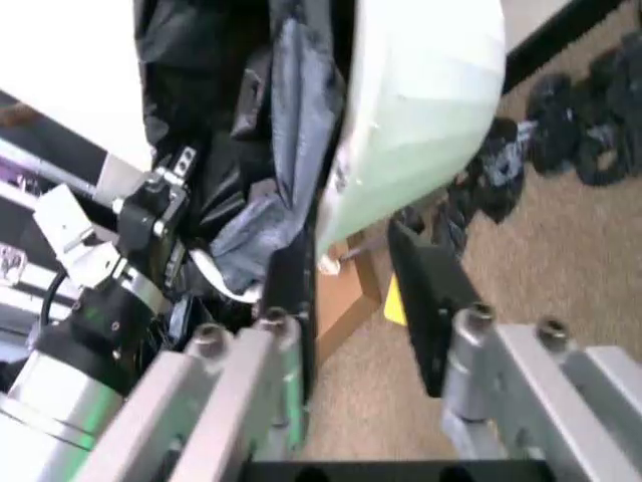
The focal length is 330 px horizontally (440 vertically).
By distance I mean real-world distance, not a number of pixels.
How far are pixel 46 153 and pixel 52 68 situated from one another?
794 millimetres

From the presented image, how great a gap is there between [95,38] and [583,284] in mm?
721

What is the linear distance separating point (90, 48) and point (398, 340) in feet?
2.02

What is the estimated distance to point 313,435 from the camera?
0.65 metres

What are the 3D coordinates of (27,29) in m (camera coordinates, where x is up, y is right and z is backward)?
(0.246, -0.447, -0.497)

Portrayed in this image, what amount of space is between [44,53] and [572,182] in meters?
0.80

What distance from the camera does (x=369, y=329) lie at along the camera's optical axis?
2.033 feet

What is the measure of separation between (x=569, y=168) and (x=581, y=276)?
120mm

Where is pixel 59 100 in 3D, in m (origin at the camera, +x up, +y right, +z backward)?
(0.192, -0.465, -0.579)

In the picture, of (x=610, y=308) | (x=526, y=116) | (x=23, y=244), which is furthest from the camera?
(x=23, y=244)

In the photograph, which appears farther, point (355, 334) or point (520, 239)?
point (355, 334)

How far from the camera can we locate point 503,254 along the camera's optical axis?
462 mm

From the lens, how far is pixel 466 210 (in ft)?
1.75

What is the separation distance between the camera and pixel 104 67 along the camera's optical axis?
536mm

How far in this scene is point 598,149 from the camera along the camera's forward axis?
405 mm

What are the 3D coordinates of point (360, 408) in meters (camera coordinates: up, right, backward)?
(-0.218, 0.075, -0.577)

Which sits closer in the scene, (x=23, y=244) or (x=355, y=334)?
(x=355, y=334)

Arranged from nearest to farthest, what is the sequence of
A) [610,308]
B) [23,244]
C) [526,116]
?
[610,308]
[526,116]
[23,244]

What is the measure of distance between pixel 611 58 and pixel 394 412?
1.544 feet

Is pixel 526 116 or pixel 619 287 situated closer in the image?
pixel 619 287

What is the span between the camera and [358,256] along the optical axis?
0.66 m

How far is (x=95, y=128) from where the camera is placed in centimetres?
61.8

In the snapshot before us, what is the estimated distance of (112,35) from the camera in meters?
0.50
